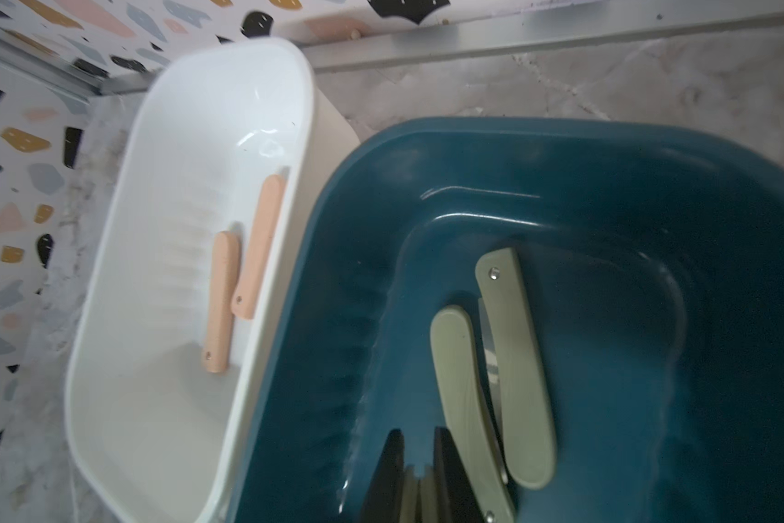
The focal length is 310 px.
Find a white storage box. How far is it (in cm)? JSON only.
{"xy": [235, 119], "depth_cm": 23.4}
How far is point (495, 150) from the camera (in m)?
0.112
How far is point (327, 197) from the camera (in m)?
0.126
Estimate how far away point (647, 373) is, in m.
0.126
